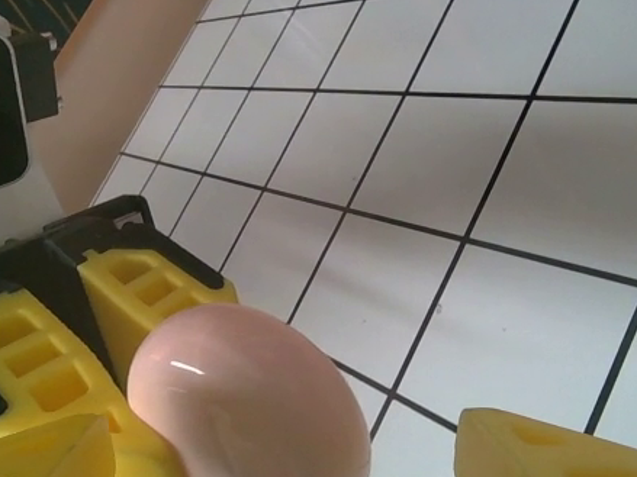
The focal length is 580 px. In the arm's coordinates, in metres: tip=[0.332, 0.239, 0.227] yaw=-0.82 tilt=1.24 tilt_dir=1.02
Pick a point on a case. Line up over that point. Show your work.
Case: pixel (250, 425)
Where the gripper would land: (288, 444)
Offset right in the image: about -0.004 m
Offset up in the image: about 0.003 m
Image right, in the arm's axes = (cos(yaw), sin(yaw)) = (cos(-0.82), sin(-0.82)) = (0.682, -0.731)
Image up, in the arm's axes = (-sin(yaw), cos(yaw)) = (0.731, 0.682)
Move = offset right * image right + offset up * image up = -0.004 * (0.682, -0.731) + 0.003 * (0.731, 0.682) = (-0.001, 0.005) m
Target = tip + move = (0.332, 0.239) + (-0.001, 0.005) = (0.331, 0.244) m
Length of the move = sqrt((-0.001)^2 + 0.005^2) = 0.005 m
Already lined up (within 0.02 m)? 0.005 < 0.02, so yes
